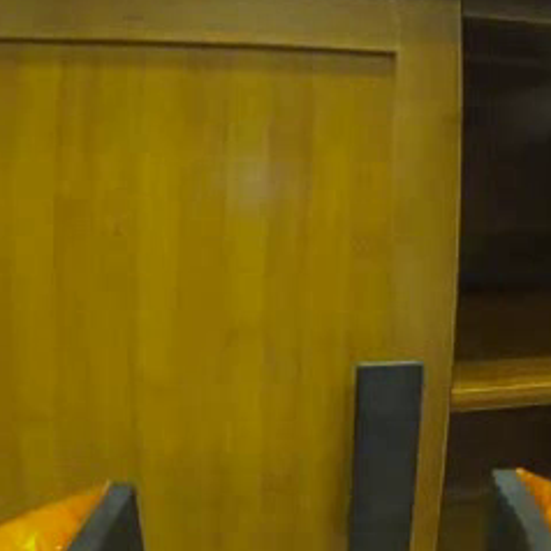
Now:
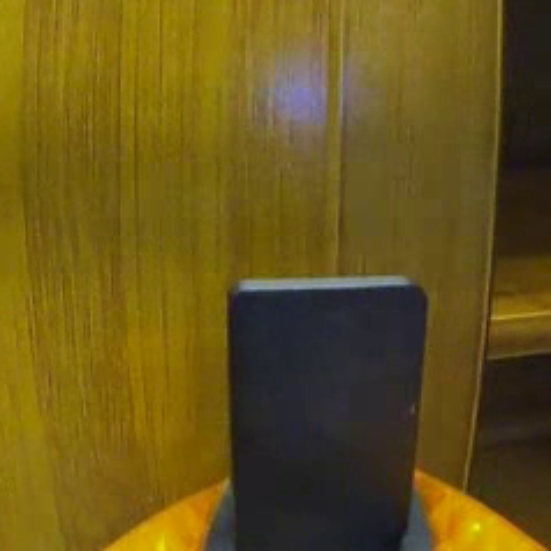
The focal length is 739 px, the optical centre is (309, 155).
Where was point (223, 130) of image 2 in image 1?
[352, 306]
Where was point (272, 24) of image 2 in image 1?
[373, 261]
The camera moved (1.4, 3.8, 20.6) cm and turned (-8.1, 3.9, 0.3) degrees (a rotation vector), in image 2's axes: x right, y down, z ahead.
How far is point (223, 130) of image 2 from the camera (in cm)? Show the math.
In image 1: (352, 306)
Lens distortion: too large to triangulate
Estimated depth: about 15.2 cm
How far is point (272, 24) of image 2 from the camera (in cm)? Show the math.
In image 1: (373, 261)
Lens distortion: too large to triangulate
Estimated depth: about 15.1 cm
